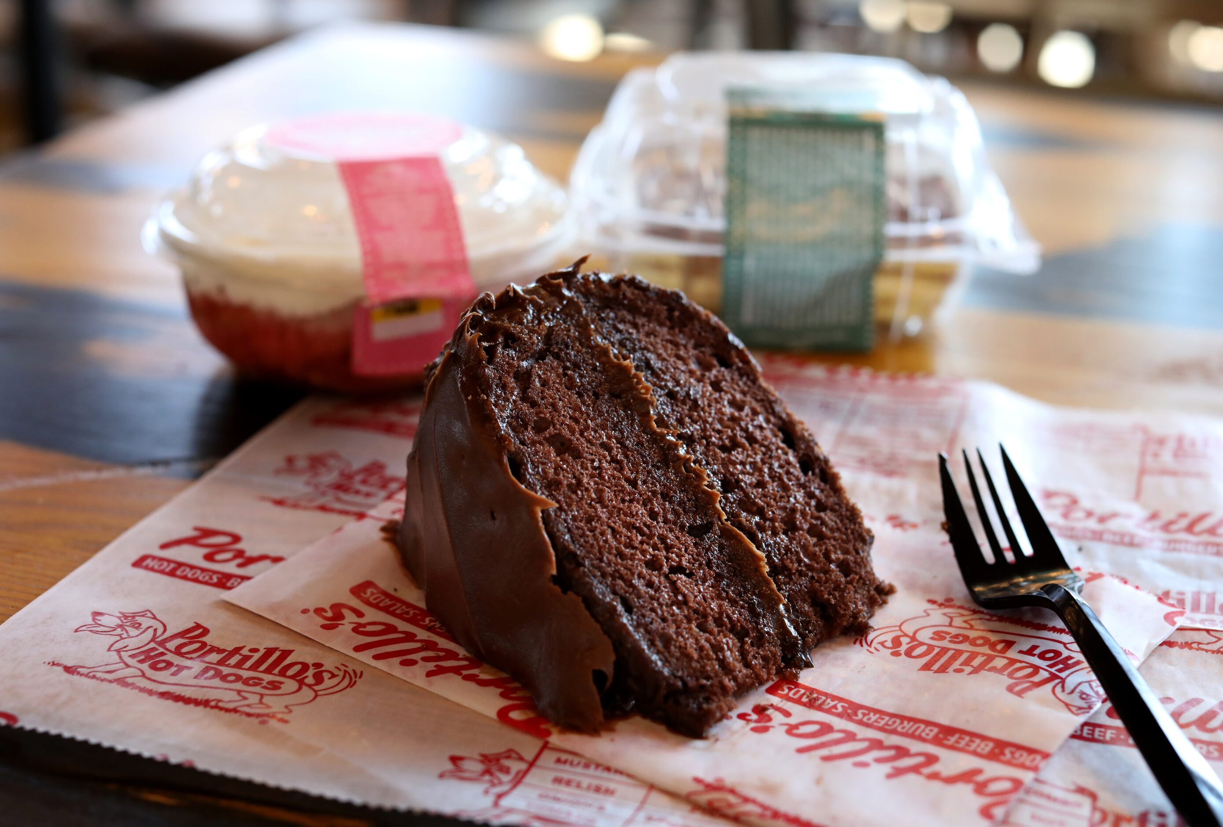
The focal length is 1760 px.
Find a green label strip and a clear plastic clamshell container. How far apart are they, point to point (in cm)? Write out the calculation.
Green label strip: at (801, 224), depth ≈ 58.5 cm
Clear plastic clamshell container: at (688, 181), depth ≈ 59.9 cm
Difference across the image ≈ 4.1 cm
Depth difference = 59.9 - 58.5 = 1.4 cm
Straight-line distance = √(difference across the image² + depth difference²) = √(4.1² + 1.4²) = 4.3 cm
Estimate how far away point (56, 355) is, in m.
0.574
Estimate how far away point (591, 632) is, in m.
0.407
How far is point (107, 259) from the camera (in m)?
0.655
